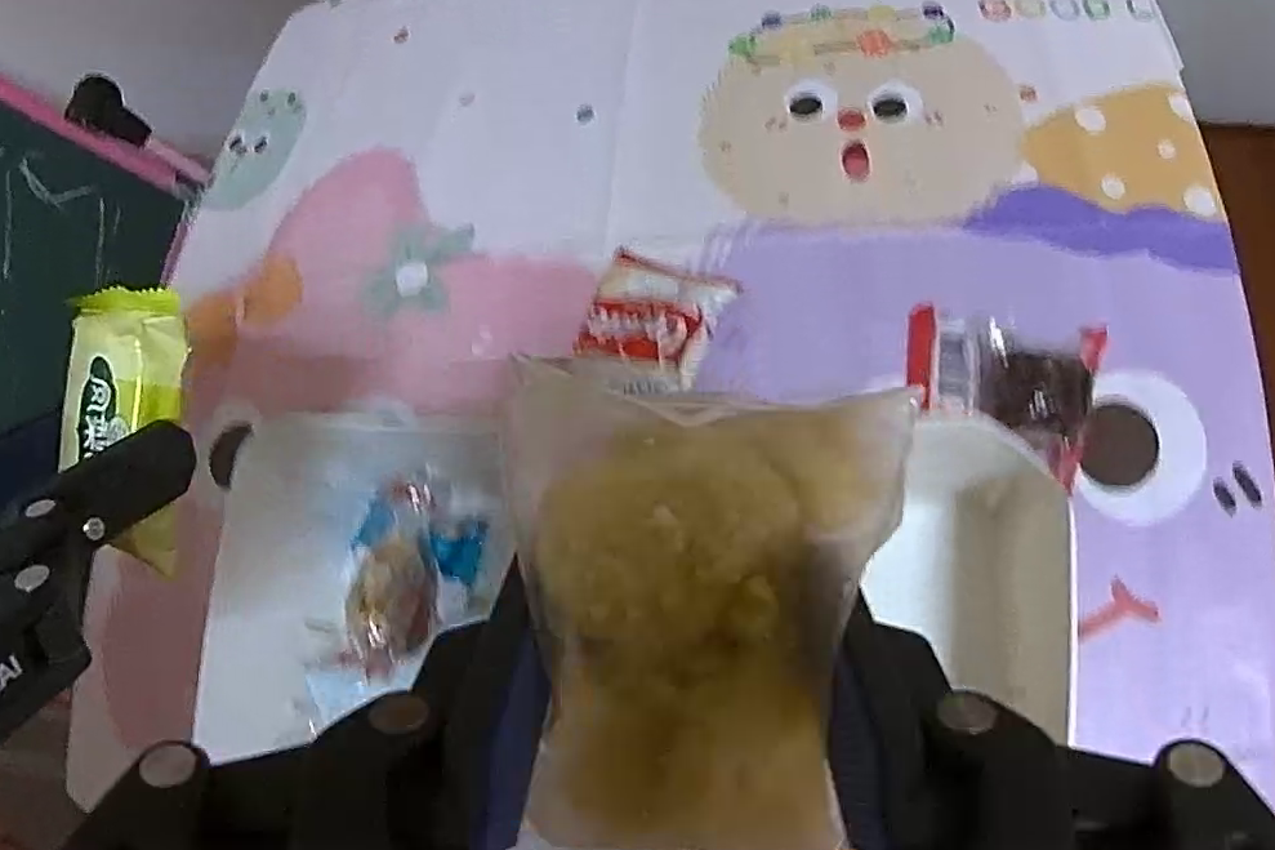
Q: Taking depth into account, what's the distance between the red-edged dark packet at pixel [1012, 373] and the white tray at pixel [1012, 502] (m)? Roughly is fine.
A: I get 0.07 metres.
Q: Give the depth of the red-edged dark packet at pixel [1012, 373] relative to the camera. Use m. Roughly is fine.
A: I'd say 0.31 metres.
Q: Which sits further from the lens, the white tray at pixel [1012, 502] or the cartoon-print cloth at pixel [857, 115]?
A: Farther: the cartoon-print cloth
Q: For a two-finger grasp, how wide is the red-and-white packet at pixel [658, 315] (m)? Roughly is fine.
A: Roughly 0.06 metres.
